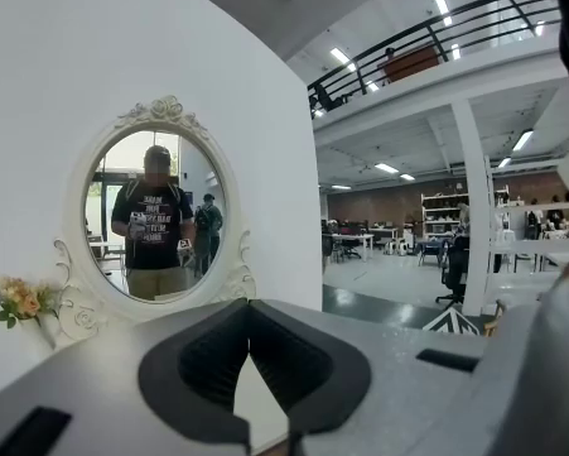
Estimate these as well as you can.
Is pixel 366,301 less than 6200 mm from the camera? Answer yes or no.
Yes
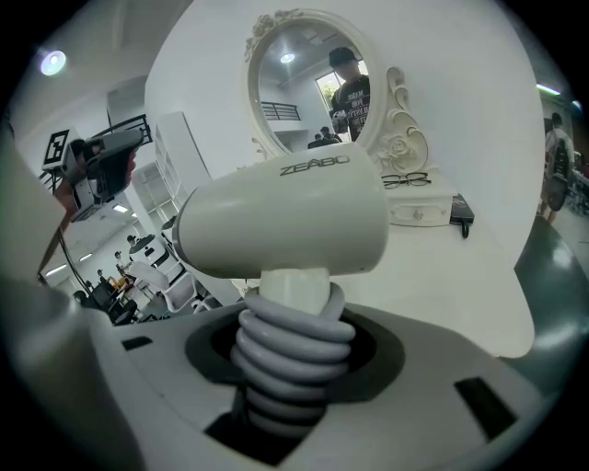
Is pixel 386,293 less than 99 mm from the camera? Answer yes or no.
No
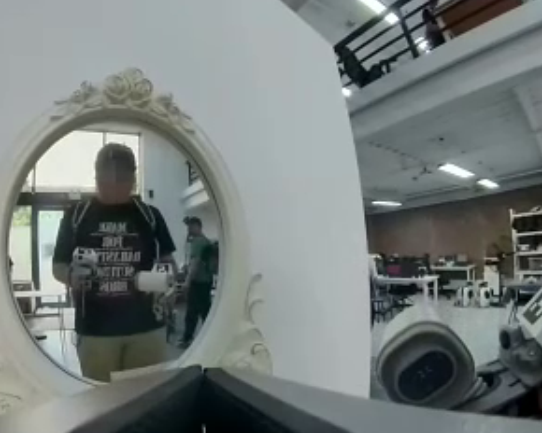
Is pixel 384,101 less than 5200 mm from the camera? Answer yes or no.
Yes
